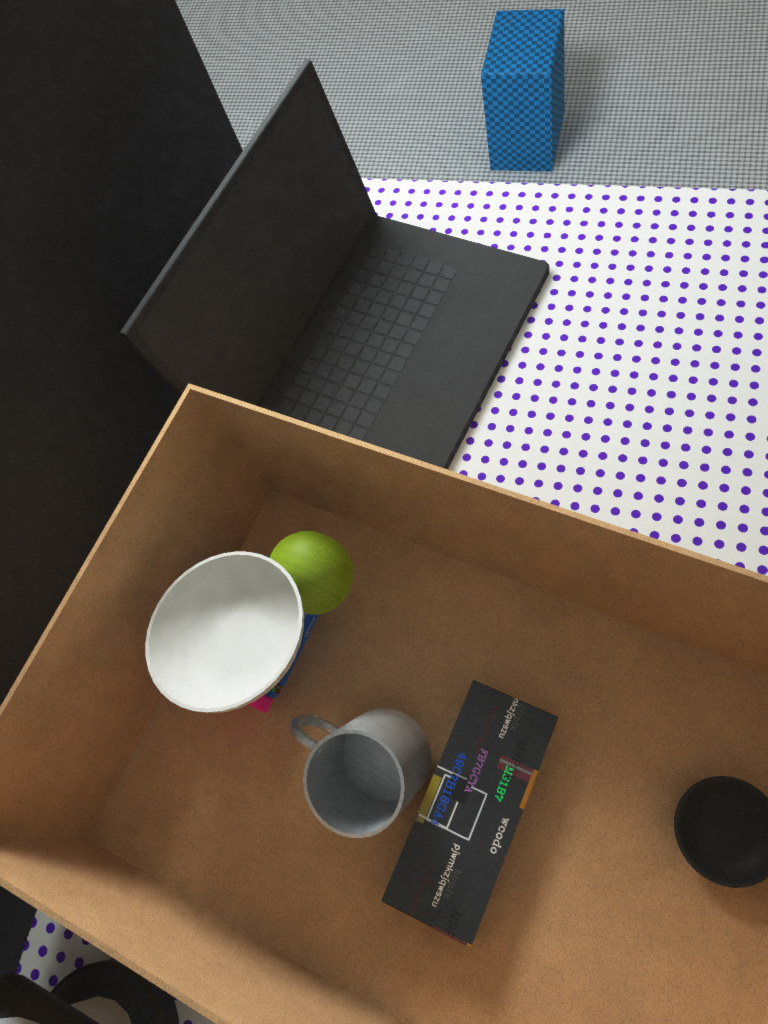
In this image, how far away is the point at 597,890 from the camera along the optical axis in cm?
68.8

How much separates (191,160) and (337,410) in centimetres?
34.7

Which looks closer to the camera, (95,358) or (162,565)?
(162,565)

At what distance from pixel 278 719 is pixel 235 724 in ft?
0.145

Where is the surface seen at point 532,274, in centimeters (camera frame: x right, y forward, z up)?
(16.9, 92.7, 27.0)

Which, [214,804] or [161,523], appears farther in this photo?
[214,804]

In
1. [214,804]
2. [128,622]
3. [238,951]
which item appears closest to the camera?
[238,951]

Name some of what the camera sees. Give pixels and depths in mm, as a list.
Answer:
- bowl (724, 831): 682 mm
- box (470, 813): 693 mm

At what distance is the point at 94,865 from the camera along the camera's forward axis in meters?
0.710

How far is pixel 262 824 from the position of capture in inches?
30.03

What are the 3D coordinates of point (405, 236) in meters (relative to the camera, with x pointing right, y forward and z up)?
(0.026, 0.984, 0.332)

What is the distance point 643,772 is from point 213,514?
46.3 centimetres

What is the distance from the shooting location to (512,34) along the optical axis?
1.729 meters

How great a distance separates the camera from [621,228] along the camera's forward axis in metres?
0.942

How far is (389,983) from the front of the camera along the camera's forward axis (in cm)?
69.2

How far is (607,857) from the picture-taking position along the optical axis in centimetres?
69.6

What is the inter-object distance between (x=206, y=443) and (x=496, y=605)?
0.317 m

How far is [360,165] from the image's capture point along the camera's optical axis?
203.9 centimetres
